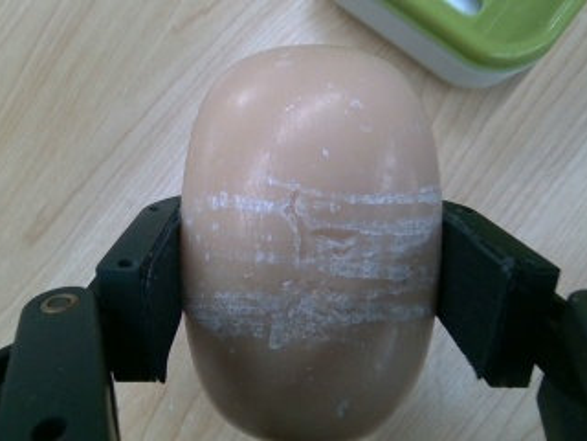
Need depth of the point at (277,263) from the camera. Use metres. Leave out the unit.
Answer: 0.073
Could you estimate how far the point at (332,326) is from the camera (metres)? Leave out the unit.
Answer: 0.075
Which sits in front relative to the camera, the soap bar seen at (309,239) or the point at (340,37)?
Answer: soap bar seen at (309,239)
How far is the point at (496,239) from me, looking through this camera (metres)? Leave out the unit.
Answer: 0.078
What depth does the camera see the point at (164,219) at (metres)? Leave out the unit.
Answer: 0.083
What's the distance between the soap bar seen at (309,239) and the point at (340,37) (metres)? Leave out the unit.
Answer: 0.132
